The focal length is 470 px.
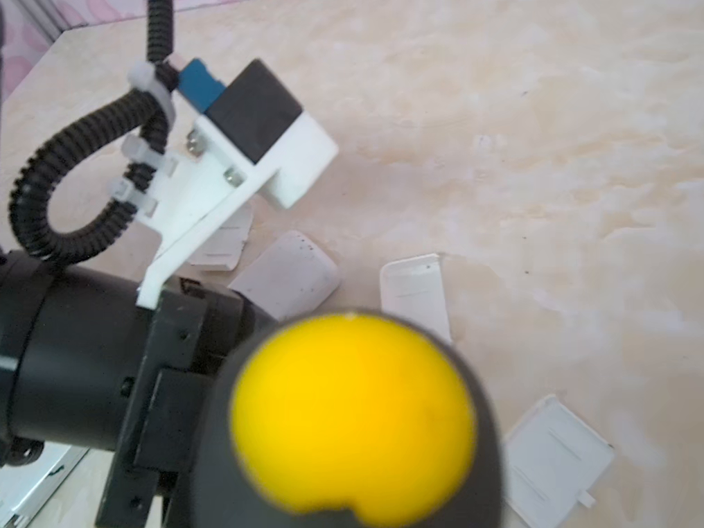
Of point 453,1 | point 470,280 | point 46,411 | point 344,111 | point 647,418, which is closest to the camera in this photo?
point 46,411

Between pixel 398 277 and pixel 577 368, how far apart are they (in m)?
0.104

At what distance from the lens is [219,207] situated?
0.542 feet

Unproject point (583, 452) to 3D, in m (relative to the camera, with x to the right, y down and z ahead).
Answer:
(0.101, 0.078, 0.211)

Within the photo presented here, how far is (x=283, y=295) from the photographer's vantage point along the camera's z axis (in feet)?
0.925

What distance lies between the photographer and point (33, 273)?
14.3 centimetres

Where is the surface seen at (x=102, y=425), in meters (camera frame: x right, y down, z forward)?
(-0.078, 0.047, 0.142)

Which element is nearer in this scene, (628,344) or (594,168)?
(628,344)

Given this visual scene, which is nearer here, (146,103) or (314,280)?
(146,103)

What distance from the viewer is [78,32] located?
654 mm

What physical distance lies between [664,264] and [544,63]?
16.8cm

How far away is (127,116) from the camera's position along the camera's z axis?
0.151 m

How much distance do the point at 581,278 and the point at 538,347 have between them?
0.145ft

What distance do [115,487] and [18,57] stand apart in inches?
31.68

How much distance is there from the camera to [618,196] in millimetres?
272

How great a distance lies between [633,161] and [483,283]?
0.371 ft

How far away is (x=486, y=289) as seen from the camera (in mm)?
266

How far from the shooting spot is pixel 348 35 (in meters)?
0.438

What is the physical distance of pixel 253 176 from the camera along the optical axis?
16.7cm

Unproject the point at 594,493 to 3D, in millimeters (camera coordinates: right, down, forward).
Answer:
(103, 91, 204)

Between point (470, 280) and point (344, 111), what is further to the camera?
point (344, 111)

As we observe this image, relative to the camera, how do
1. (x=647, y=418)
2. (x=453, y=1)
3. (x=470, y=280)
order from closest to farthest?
(x=647, y=418) < (x=470, y=280) < (x=453, y=1)

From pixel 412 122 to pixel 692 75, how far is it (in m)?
0.174
